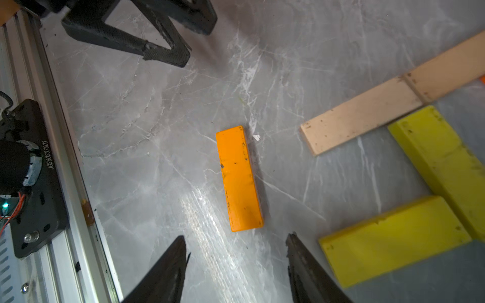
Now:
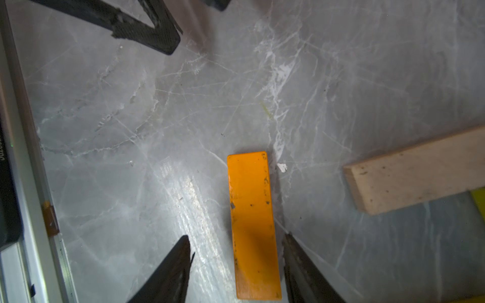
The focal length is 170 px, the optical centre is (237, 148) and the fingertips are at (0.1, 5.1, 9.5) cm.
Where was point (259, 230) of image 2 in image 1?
[242, 179]
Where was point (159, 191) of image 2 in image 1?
[170, 170]
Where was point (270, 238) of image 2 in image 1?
[250, 183]
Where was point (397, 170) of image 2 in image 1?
[330, 120]
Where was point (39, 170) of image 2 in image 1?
[80, 173]
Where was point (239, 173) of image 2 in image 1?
[225, 143]
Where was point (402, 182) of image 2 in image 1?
[334, 128]
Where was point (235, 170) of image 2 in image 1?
[221, 142]
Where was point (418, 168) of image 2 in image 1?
[344, 117]
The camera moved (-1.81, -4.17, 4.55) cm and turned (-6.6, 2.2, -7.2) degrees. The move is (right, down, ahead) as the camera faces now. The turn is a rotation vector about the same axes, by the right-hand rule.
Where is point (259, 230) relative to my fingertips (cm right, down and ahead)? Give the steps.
Same point in image 1: (242, 179)
Lens distortion: small
Without the rotation = (242, 179) rotated by (6.6, -2.2, 7.2) degrees = (233, 159)
Shift in y = 159 - 230 = -71 px
Pixels from centre = 159 - 148 = 11 px
Depth = (focal length · move down - pixels from centre · move ahead) / shift = (170 · (-4.17) - 11 · 4.55) / (-71) = (-708.9 - 50.05) / (-71) = -758.95 / (-71) = 10.7 cm
Right of the camera ≈ 1.4 cm
Down from the camera ≈ 4.8 cm
Offset = (right, down, depth) - fingertips = (1.4, 4.8, 10.7) - (0.1, 5.1, 9.5) = (1.3, -0.3, 1.2) cm
Between the fingers? maybe
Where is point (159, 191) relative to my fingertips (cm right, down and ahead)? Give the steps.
Same point in image 1: (170, 170)
Lens distortion: small
Without the rotation = (170, 170) rotated by (6.6, -2.2, 7.2) degrees = (162, 141)
Shift in y = 141 - 191 = -50 px
Pixels from centre = 141 - 148 = -7 px
Depth = (focal length · move down - pixels from centre · move ahead) / shift = (170 · (-4.17) - (-7) · 4.55) / (-50) = (-708.9 - (-31.85)) / (-50) = -677.05 / (-50) = 13.5 cm
Right of the camera ≈ -6.1 cm
Down from the camera ≈ 3.2 cm
Offset = (right, down, depth) - fingertips = (-6.1, 3.2, 13.5) - (0.1, 5.1, 9.5) = (-6.2, -1.9, 4.0) cm
Between the fingers? no
